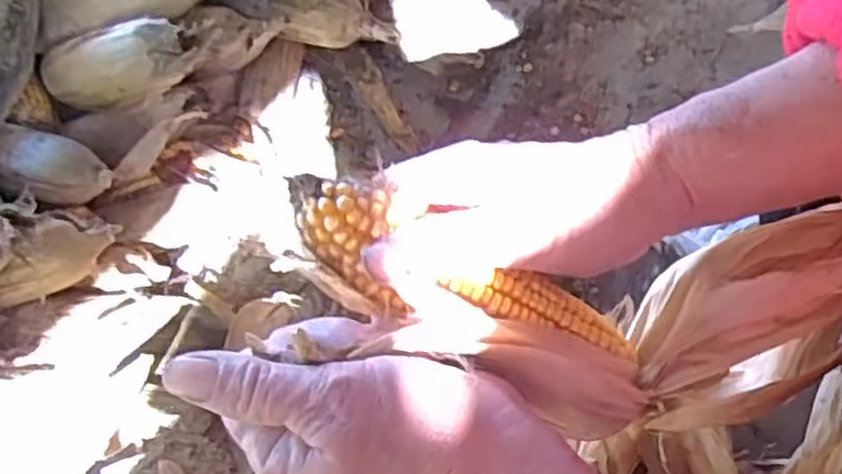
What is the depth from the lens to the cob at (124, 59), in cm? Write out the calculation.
Edges: (45, 88), (183, 44)
Real span across the view ~ 12.4 cm
Apparent span = sqrt((183 - 45)**2 + (88 - 44)**2) = 145 px
Focal length ~ 770 px
Distance from the camera = focal length * real span / apparent span = 770 * 12.4 / 145 = 65.8 cm
